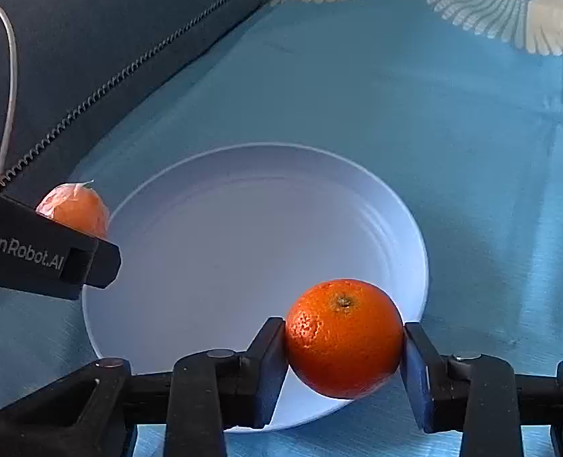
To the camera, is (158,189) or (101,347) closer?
(101,347)

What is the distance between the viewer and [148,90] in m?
0.441

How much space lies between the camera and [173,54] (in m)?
0.459

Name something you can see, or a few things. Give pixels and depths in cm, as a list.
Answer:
- orange [344, 339]: 12.6 cm
- blue cloth [551, 141]: 36.1 cm

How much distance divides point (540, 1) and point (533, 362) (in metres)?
0.455

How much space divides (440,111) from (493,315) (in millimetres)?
195

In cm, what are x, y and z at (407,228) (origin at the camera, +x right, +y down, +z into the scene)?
(7.4, 0.0, 29.1)

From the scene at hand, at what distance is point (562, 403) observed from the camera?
0.079 meters

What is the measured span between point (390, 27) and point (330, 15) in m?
0.070

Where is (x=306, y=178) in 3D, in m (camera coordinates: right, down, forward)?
(0.017, -0.034, 0.338)

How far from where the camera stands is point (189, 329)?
283mm

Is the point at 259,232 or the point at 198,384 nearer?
the point at 198,384

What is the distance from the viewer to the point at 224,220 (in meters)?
0.328

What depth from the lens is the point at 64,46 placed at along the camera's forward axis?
0.344 meters

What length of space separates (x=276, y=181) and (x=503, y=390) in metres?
0.272

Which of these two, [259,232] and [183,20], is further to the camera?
[183,20]

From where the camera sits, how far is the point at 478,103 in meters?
0.399

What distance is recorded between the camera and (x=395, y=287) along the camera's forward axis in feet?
0.911
